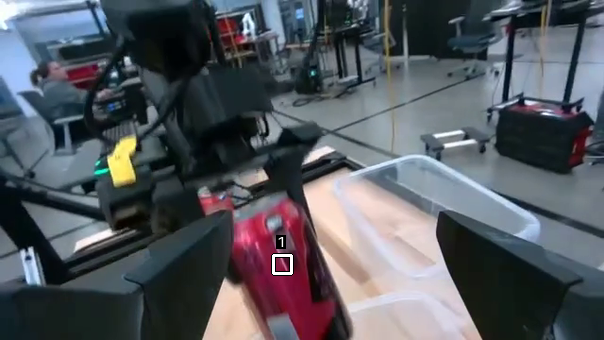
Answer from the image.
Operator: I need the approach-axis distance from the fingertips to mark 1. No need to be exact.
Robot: 8 cm
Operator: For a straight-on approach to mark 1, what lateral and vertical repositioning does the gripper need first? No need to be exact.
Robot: Left: 3 cm, then down: 8 cm
